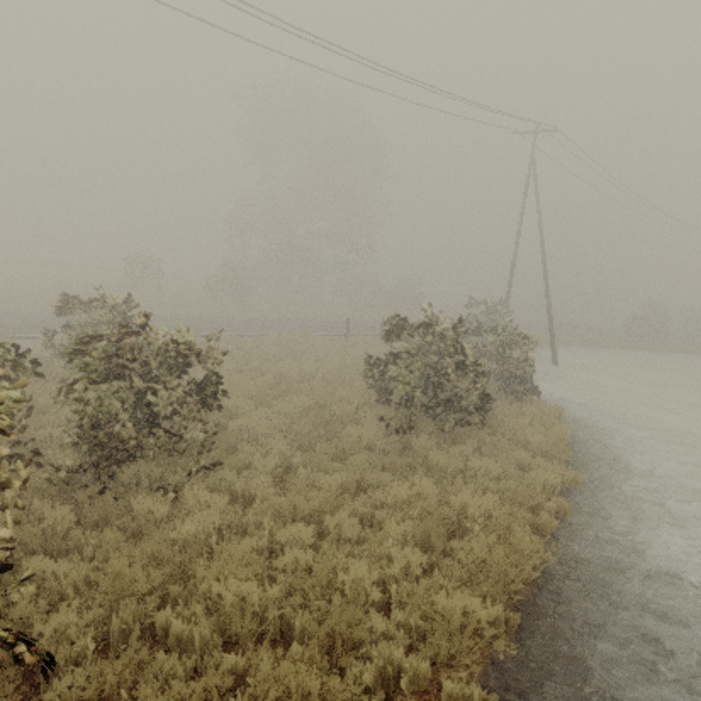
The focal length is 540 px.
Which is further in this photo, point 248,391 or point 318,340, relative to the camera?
point 318,340

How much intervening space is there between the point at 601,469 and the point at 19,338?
1873 centimetres

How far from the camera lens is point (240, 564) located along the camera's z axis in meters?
6.13

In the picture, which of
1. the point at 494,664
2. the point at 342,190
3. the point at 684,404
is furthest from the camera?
the point at 342,190

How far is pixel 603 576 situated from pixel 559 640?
1800mm

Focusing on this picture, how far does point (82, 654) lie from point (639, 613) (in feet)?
19.7

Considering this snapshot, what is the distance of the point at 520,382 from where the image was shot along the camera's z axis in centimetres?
1601

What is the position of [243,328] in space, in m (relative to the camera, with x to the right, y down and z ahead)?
(-4.88, -1.10, 26.78)

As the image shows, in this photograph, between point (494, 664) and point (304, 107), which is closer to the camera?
point (494, 664)

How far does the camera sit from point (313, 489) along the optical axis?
8.62 m

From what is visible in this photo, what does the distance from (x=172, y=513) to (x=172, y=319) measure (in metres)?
20.0

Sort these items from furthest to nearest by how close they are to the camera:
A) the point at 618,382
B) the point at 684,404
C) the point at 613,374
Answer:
the point at 613,374 → the point at 618,382 → the point at 684,404

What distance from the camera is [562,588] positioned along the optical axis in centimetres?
682

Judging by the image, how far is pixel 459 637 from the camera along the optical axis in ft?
17.6

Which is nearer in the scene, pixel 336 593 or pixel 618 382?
pixel 336 593

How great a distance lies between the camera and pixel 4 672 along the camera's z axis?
476cm

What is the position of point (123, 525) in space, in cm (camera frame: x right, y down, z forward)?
(-266, 208, 704)

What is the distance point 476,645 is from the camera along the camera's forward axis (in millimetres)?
5429

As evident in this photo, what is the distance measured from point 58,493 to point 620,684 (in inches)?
294

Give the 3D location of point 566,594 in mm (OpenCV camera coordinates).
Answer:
(2757, 3102, 6674)

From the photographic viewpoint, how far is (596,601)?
657 centimetres
